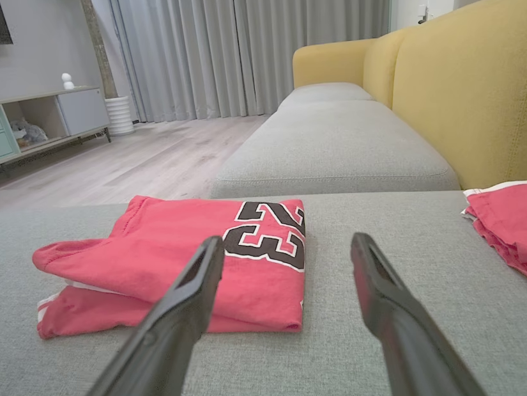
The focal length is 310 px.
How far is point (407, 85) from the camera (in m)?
1.19
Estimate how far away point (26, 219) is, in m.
0.48
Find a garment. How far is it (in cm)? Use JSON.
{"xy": [119, 269], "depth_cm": 24.5}
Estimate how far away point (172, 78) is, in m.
3.59
